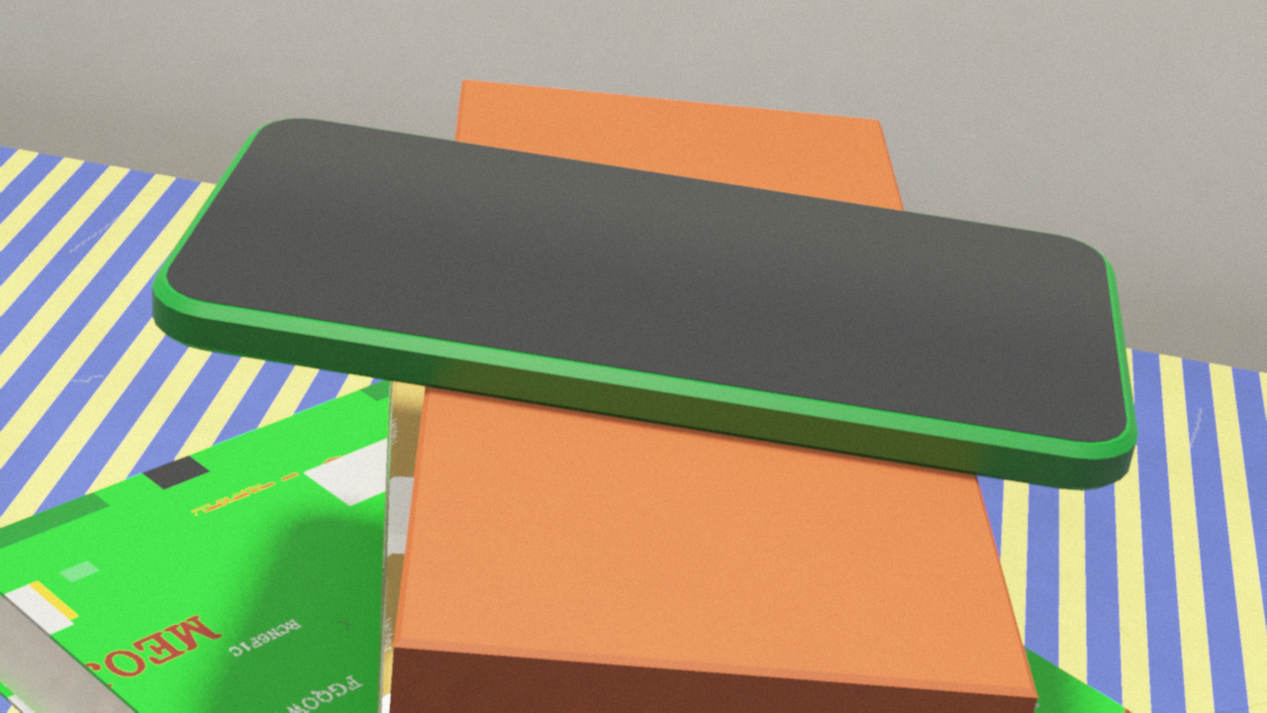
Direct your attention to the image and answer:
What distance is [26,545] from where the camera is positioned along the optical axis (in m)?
0.41

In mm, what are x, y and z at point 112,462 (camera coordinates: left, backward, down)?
(134, -576, 27)

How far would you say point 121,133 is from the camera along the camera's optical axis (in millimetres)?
752

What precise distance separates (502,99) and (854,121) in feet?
0.22

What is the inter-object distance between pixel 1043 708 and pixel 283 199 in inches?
6.48

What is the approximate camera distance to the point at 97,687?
1.280 ft

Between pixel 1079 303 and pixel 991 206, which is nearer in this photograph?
pixel 1079 303

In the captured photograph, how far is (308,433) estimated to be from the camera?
0.46 m

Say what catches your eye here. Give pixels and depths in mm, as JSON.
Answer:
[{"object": "phone", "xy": [660, 301], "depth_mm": 345}]

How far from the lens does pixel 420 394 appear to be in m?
0.42

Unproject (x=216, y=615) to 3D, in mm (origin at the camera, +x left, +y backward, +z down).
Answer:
(75, -403, 46)

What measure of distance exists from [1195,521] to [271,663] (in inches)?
12.07

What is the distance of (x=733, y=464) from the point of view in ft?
1.06

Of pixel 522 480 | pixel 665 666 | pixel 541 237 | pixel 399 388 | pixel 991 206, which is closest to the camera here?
pixel 665 666

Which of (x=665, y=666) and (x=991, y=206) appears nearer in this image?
(x=665, y=666)

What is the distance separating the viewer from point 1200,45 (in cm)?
67.6

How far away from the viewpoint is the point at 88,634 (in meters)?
0.40

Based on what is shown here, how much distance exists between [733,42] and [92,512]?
331mm
